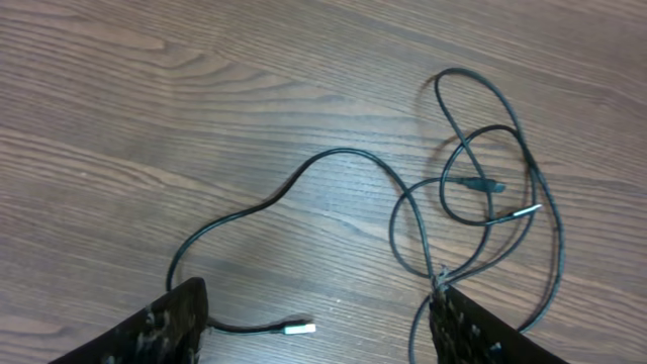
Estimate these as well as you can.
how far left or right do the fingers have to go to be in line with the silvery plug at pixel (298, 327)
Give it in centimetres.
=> 2.5 cm left.
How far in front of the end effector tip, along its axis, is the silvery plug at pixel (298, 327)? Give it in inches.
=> About 6.1 in.
